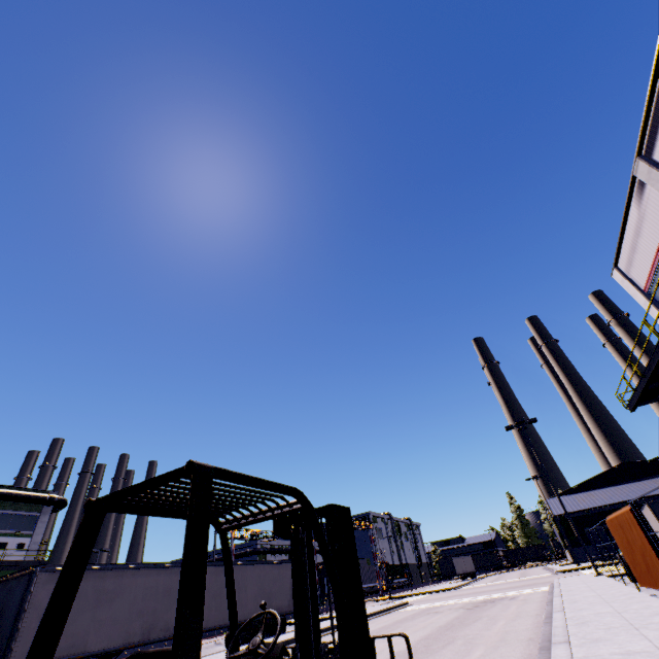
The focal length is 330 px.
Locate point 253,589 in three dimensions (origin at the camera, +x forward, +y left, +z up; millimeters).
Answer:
(19281, 4429, -15214)

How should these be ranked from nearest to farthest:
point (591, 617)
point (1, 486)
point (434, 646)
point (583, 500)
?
point (591, 617), point (434, 646), point (1, 486), point (583, 500)

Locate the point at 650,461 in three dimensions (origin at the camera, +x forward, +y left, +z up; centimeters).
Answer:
(4619, -4496, -1855)

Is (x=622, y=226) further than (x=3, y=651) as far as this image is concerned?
Yes

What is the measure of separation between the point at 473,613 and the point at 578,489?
149ft

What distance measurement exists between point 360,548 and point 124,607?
7770 centimetres

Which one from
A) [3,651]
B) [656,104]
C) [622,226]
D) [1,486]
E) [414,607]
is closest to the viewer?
[3,651]

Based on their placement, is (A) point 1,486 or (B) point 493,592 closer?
(B) point 493,592

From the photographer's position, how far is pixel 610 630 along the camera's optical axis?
6809 millimetres

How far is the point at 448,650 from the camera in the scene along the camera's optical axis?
9016mm

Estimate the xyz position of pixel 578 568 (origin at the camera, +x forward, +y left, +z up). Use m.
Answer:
(34.94, -26.37, -25.38)

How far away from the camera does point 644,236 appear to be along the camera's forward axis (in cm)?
1720

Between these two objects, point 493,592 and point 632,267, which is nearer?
point 632,267

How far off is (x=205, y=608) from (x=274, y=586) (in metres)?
5.43

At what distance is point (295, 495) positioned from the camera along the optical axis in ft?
7.30

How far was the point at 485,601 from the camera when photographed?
65.2ft

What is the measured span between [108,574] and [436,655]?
1310 cm

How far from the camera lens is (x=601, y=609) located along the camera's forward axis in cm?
934

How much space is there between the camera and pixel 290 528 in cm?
304

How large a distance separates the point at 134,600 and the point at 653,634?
57.2 feet

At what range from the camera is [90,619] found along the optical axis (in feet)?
41.4

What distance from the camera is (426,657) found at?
8.62 meters

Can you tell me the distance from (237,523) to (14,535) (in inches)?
1951
